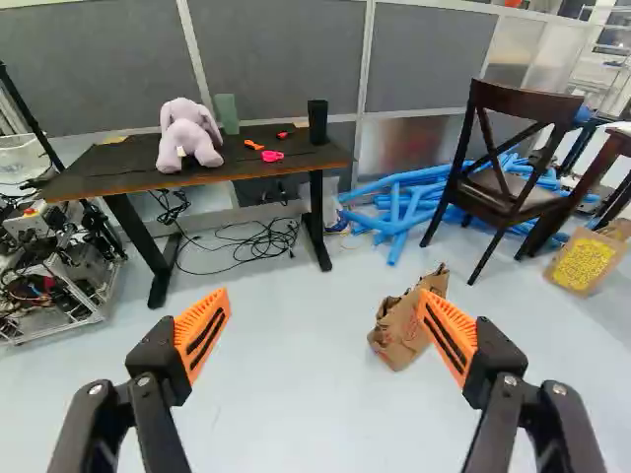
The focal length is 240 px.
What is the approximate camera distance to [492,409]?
3.63 inches

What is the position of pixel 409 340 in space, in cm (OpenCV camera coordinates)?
(34.0, 37.9, 93.3)

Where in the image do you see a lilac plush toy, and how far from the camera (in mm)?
[185,136], 831 mm

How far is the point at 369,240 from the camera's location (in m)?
1.58

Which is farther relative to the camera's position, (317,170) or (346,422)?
(317,170)

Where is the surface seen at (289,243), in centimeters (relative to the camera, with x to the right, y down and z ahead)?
(-23.0, -0.9, 155.5)

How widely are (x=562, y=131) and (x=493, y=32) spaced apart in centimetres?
111.2

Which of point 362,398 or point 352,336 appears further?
point 352,336

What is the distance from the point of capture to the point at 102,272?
114.3cm

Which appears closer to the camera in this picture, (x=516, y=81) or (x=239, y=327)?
(x=239, y=327)

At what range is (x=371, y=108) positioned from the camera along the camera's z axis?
4.854 ft

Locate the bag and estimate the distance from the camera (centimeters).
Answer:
(396,330), 85.0 centimeters

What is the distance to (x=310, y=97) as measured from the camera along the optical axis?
135.6 centimetres

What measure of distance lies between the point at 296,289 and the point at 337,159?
702 mm

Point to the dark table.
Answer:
(90,176)

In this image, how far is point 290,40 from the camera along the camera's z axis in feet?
3.88

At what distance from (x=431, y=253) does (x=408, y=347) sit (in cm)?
74.7

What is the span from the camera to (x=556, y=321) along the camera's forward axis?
1134 mm

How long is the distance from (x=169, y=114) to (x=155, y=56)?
19.96 inches

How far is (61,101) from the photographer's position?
3.480 feet
